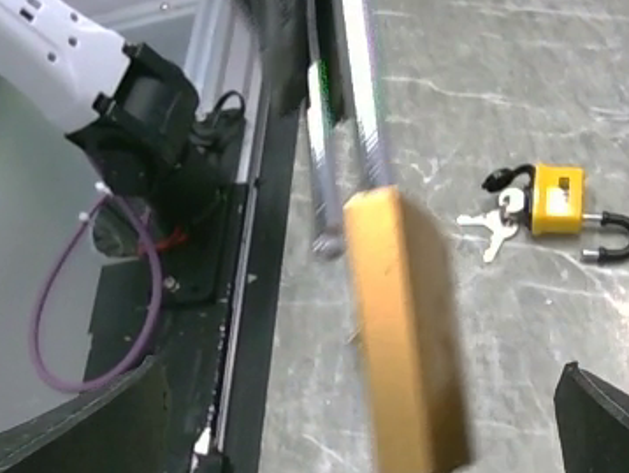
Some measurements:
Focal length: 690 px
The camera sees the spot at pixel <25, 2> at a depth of 46.0 cm.
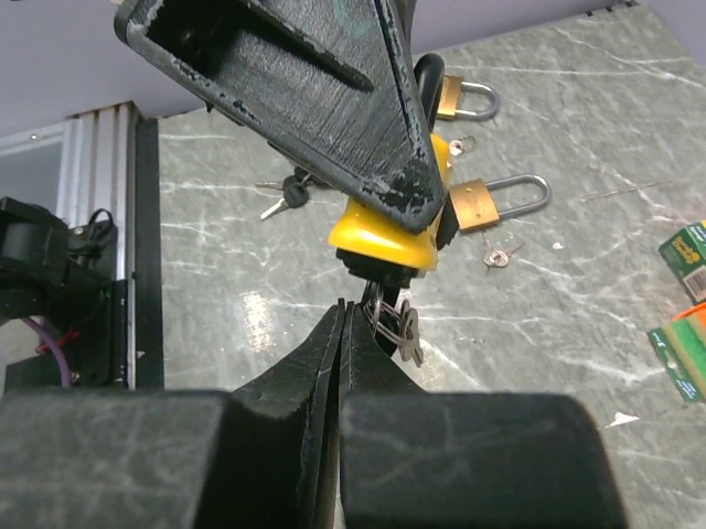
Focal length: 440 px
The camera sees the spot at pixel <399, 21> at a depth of 10.3 cm.
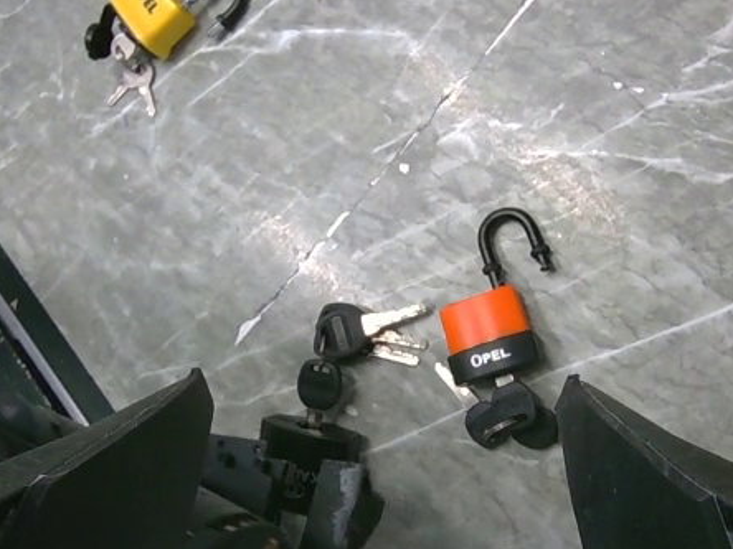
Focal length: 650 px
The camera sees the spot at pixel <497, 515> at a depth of 33.1 cm.
